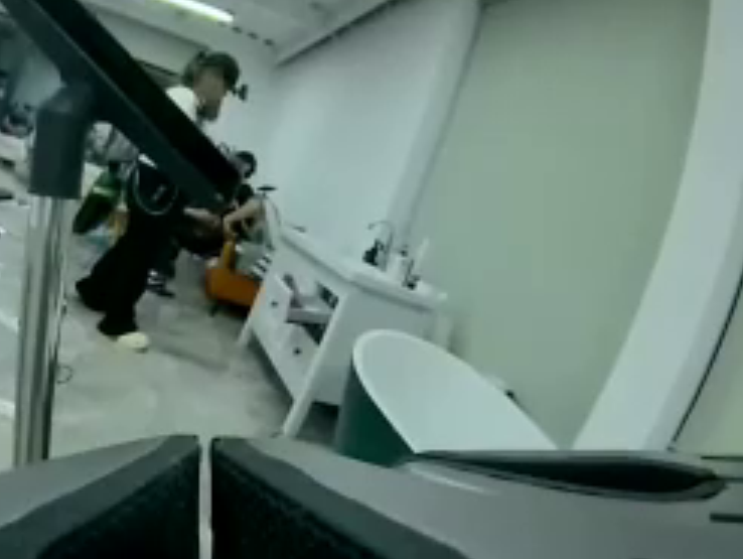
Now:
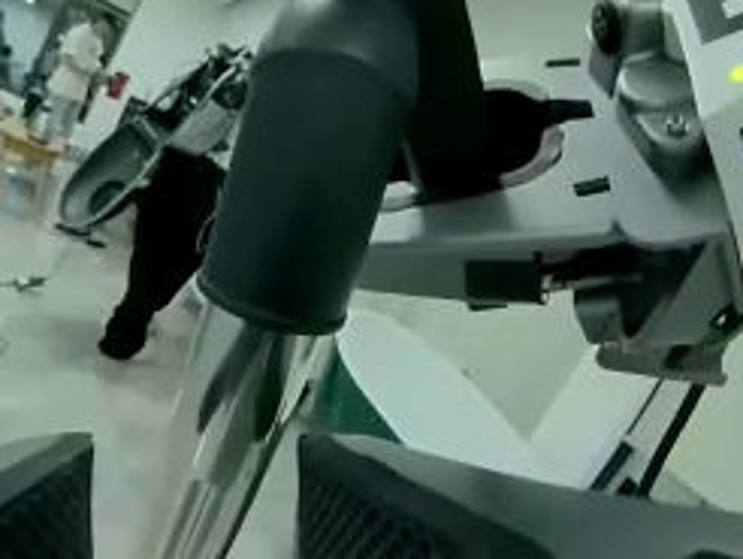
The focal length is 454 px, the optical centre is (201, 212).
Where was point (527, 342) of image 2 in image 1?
[570, 356]
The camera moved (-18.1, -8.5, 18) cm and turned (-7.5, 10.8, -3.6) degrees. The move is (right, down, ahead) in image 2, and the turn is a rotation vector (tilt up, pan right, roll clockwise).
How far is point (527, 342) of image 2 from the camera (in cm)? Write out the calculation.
Same point in image 1: (570, 356)
Lens distortion: too large to triangulate
Estimated depth ~ 144.0 cm
